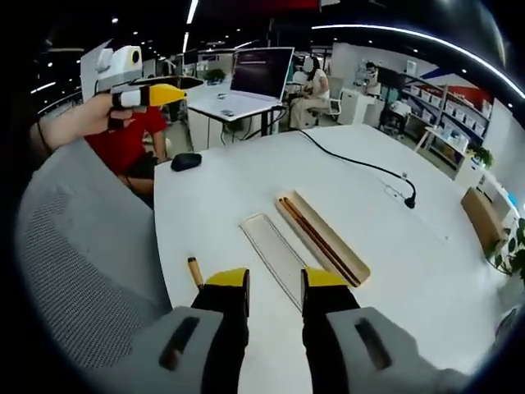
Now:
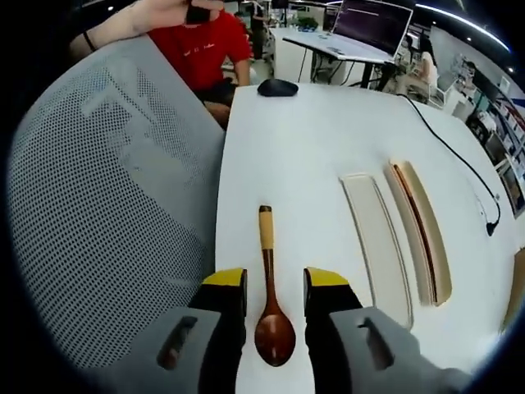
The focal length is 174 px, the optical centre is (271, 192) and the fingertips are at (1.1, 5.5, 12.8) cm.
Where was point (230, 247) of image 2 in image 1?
[174, 293]
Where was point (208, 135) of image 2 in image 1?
[140, 216]
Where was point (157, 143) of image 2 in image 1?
[101, 229]
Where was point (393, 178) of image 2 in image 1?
[282, 209]
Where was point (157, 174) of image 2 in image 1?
[108, 253]
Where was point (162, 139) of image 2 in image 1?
[106, 225]
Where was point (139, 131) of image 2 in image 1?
[86, 223]
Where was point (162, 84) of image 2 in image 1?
[97, 178]
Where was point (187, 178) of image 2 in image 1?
[131, 253]
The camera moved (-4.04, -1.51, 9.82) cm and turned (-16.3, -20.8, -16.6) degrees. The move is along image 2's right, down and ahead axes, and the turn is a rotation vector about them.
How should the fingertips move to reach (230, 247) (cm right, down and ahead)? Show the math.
Same point in image 1: (174, 293)
Lens distortion: too large to triangulate
Depth ~ 18.9 cm
Right of the camera ~ -4.7 cm
Down from the camera ~ 6.3 cm
Offset = (right, down, depth) - fingertips = (-4.7, 6.3, 18.9) - (1.1, 5.5, 12.8) = (-5.8, 0.8, 6.1) cm
Would closing now pinch that exact spot? no
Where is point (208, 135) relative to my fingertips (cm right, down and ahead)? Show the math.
Same point in image 1: (140, 216)
Lens distortion: too large to triangulate
Depth ~ 26.6 cm
Right of the camera ~ -10.5 cm
Down from the camera ~ -9.5 cm
Offset = (right, down, depth) - fingertips = (-10.5, -9.5, 26.6) - (1.1, 5.5, 12.8) = (-11.6, -15.0, 13.8) cm
Would closing now pinch that exact spot? no
